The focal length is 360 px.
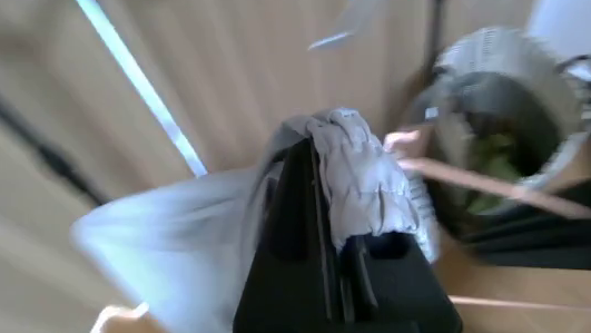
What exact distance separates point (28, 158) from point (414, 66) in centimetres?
104.6

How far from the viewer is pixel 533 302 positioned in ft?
3.28

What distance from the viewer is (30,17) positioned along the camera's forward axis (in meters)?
0.59

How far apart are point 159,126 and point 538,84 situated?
1.03 meters

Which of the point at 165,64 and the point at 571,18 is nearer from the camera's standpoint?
the point at 165,64

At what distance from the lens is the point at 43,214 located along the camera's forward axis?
811 mm

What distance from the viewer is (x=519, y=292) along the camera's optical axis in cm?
102.3

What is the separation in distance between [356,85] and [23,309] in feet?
3.60

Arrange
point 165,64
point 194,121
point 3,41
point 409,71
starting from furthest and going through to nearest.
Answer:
1. point 409,71
2. point 194,121
3. point 165,64
4. point 3,41

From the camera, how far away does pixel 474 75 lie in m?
1.15

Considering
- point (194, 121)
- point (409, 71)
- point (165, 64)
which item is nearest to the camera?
point (165, 64)

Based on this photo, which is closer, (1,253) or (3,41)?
(3,41)

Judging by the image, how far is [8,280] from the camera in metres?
0.89

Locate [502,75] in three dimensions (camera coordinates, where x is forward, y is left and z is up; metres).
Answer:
(1.129, -0.645, 0.286)

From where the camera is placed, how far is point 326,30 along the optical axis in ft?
2.90

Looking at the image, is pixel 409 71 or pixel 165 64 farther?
pixel 409 71

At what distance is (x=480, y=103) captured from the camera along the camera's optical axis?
47.99 inches

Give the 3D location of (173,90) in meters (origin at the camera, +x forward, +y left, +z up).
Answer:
(0.770, 0.261, 0.161)

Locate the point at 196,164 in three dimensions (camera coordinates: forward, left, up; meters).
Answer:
(0.932, 0.255, 0.007)

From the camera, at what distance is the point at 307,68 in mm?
921

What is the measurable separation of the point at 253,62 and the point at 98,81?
1.078ft

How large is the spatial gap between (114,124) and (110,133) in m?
0.03

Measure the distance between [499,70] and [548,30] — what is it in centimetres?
46.5
